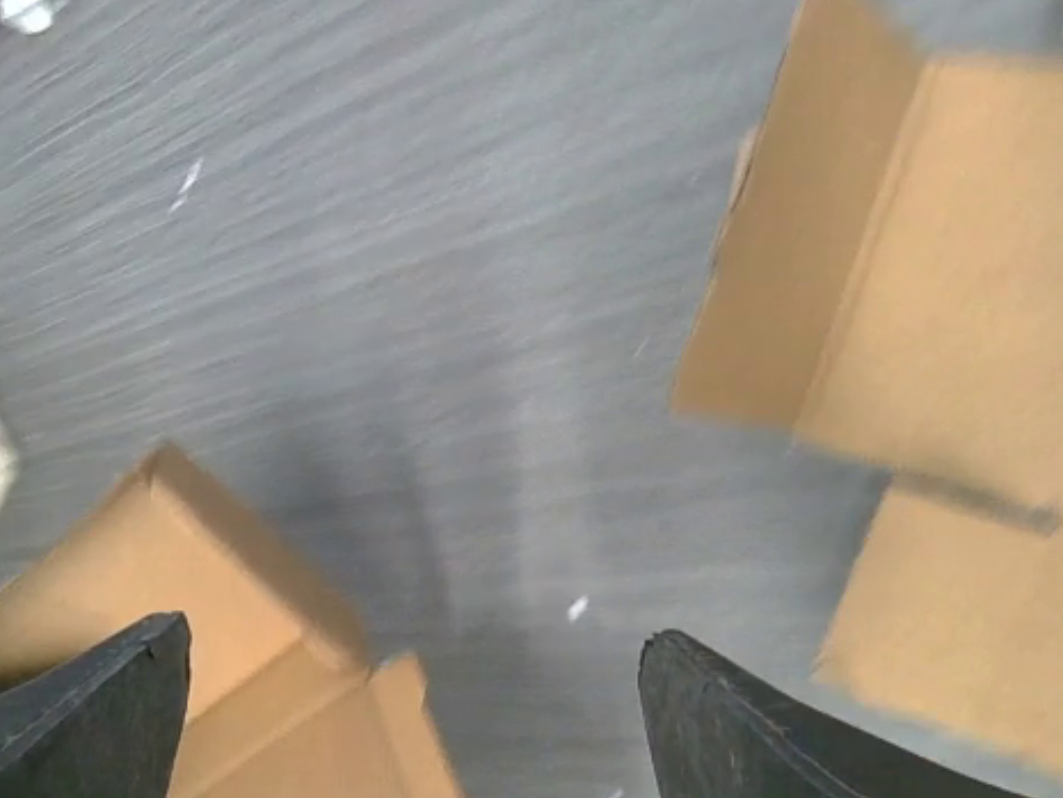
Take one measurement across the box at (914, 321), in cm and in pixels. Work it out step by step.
Physical size: about 16.5 cm
Edge pixels: (914, 49), (914, 712)
Apparent size = 712 - 49 = 663 px
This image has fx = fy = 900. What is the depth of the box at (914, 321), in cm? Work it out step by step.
Distance from the camera = focal length * physical size / apparent size = 900 * 16.5 / 663 = 22.4 cm
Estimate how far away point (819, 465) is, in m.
0.243
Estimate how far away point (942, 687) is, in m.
0.223
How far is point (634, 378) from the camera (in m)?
0.270
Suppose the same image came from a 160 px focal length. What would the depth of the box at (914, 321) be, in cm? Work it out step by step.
Distance from the camera = focal length * physical size / apparent size = 160 * 16.5 / 663 = 4.0 cm
